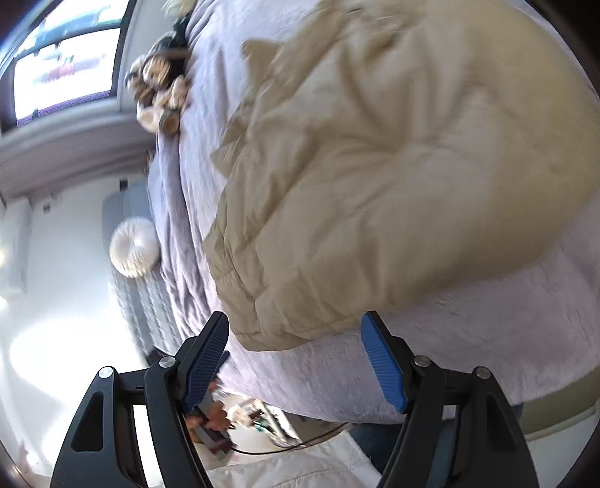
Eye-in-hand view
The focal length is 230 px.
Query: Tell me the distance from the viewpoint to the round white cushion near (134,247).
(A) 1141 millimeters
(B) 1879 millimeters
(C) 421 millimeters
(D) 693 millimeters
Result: (A) 1141 millimeters
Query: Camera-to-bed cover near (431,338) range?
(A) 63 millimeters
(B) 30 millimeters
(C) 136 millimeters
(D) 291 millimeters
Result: (C) 136 millimeters
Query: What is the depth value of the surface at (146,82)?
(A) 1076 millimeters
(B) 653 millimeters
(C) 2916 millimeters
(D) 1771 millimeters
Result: (B) 653 millimeters
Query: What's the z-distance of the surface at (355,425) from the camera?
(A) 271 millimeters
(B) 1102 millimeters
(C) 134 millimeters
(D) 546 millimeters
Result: (A) 271 millimeters
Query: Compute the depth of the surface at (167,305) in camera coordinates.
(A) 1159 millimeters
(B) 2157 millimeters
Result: (A) 1159 millimeters
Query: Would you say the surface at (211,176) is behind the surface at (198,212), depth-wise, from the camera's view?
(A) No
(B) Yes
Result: (A) No
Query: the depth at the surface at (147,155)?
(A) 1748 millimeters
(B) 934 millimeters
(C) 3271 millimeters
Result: (A) 1748 millimeters
